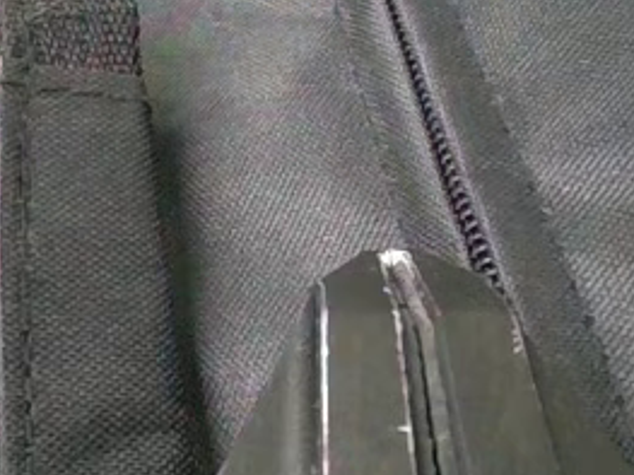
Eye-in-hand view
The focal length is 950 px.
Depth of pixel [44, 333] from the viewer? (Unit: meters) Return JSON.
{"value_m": 0.102}
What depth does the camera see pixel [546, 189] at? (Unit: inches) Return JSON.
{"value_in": 4.2}
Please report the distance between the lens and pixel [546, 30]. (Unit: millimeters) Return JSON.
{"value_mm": 120}
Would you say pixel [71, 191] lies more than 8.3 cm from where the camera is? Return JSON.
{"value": true}
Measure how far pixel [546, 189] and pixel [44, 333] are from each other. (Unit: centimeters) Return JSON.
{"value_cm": 5.8}
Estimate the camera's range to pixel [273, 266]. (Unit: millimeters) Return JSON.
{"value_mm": 117}
